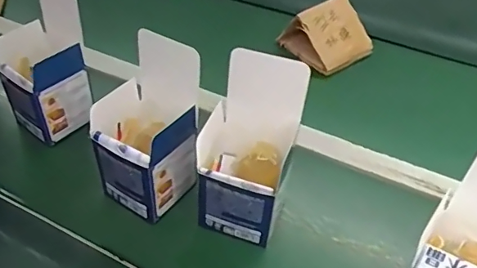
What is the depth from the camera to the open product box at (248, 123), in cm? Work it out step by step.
Edge pixels: (267, 54), (221, 233)
Physical span parallel to the image plane ≈ 19.0 cm
Span in the image = sqrt((267 - 221)^2 + (233 - 54)^2) = 185 px
Focal length ≈ 480 px
Distance = focal length * physical span / span in the image = 480 * 19.0 / 185 = 49.3 cm
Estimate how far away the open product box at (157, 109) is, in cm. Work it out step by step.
Edge pixels: (148, 29), (141, 217)
Physical span parallel to the image plane ≈ 20.6 cm
Span in the image = sqrt((148 - 141)^2 + (217 - 29)^2) = 188 px
Distance = focal length * physical span / span in the image = 480 * 20.6 / 188 = 52.6 cm
